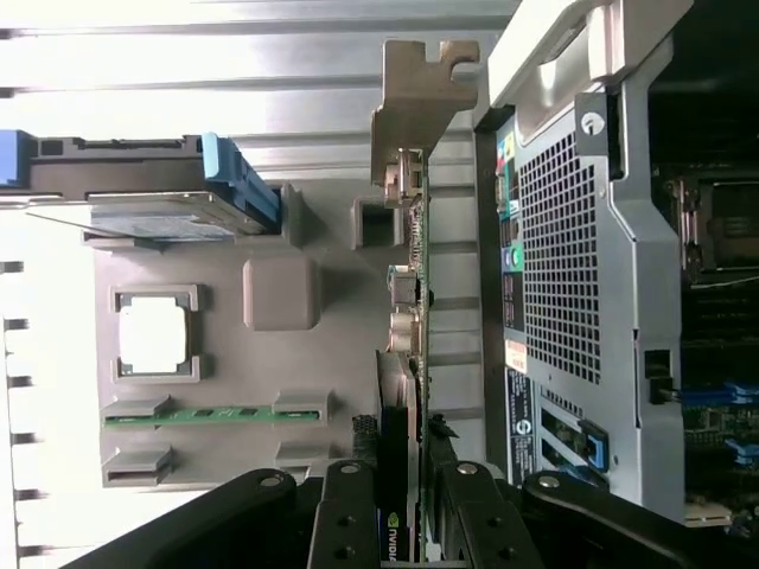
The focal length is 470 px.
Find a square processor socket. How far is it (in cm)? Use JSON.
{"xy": [157, 314], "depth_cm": 30.2}
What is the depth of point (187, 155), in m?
0.17
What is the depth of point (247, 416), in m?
0.30
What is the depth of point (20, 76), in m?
0.32
